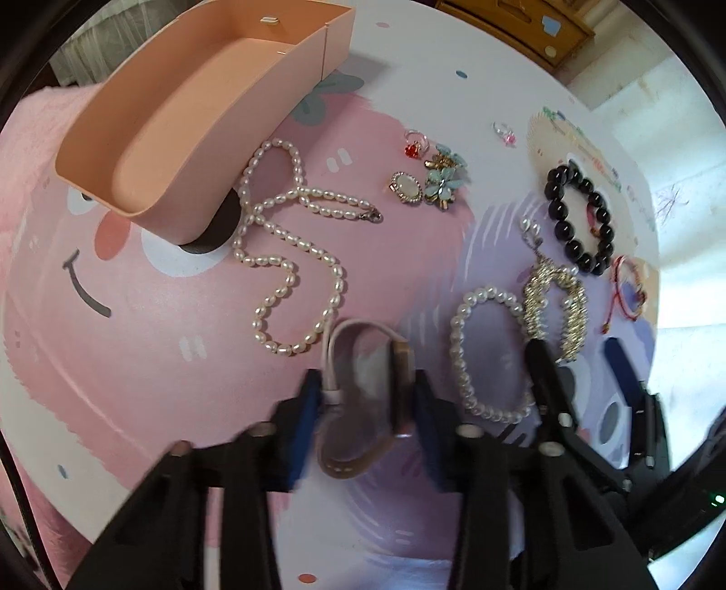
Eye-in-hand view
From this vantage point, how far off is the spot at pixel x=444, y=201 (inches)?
5.5in.

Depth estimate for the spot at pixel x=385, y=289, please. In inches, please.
5.3in.

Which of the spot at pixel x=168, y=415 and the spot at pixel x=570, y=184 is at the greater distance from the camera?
The spot at pixel x=570, y=184.

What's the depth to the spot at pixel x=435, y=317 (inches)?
5.4in.

